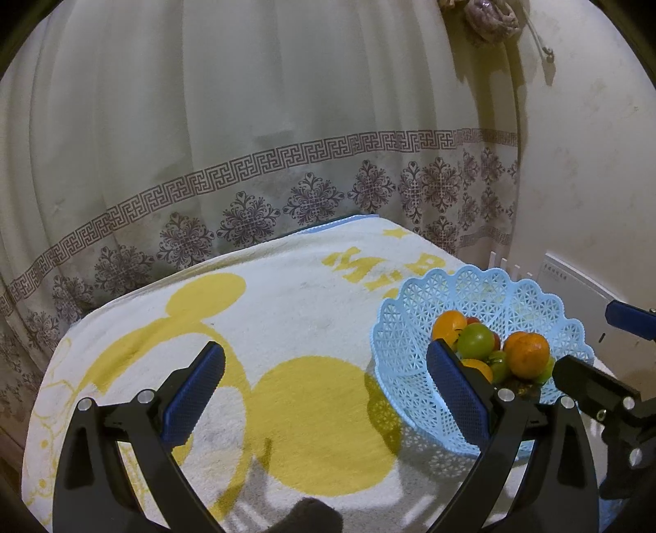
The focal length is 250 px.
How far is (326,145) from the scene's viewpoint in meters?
0.516

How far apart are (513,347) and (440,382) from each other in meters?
0.127

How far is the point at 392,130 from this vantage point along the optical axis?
0.508 m

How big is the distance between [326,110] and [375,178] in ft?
0.704

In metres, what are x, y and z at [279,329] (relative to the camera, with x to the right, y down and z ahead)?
(-0.058, 0.073, 0.306)

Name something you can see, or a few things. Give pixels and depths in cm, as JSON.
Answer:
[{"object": "patterned curtain", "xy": [245, 163], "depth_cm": 47.1}, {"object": "white towel", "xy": [286, 311], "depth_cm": 32.9}, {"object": "basket", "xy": [404, 328], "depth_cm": 23.3}]

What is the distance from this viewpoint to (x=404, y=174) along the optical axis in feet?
1.738

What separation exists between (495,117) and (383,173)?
547 mm

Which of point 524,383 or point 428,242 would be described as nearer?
point 524,383

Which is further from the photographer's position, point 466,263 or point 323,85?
point 466,263

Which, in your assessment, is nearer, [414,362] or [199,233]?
[414,362]

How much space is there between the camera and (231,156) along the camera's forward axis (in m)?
0.450

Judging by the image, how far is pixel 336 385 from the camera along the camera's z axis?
228mm

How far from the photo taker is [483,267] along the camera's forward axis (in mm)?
960

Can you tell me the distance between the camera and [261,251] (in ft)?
1.527

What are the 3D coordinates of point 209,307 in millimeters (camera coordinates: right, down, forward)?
(-181, 58, 361)

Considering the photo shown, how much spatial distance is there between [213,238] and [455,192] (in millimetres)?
610

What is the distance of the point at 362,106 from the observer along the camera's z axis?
500 millimetres
